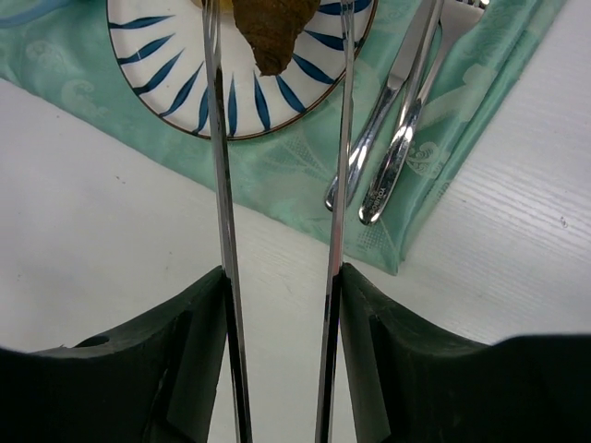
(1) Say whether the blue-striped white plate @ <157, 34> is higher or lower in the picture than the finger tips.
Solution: higher
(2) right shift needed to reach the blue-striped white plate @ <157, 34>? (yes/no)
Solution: no
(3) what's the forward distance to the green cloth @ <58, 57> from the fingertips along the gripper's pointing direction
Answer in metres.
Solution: 0.215 metres
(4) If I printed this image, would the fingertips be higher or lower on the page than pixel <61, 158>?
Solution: lower
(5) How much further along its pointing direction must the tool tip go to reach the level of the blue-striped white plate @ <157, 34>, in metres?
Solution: 0.202 metres
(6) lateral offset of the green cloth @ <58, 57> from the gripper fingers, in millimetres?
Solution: left: 190 millimetres
